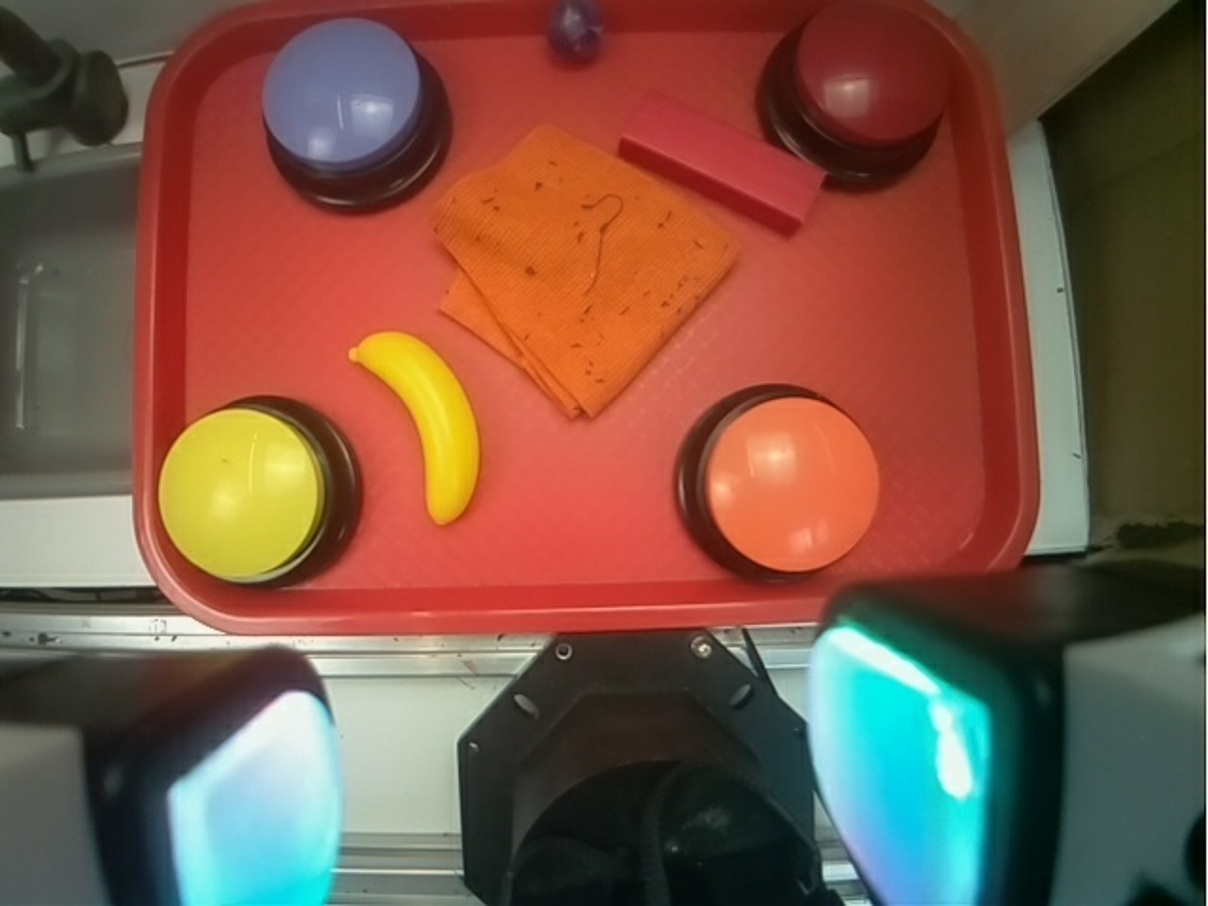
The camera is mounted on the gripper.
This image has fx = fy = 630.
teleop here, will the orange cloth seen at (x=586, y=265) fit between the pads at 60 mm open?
no
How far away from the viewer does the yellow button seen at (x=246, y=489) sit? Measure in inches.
9.6 in
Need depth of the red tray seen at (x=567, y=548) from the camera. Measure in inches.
11.0 in
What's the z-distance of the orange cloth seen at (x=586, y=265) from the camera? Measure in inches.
10.5 in
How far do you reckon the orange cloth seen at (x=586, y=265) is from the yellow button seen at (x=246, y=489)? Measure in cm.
16.8 cm
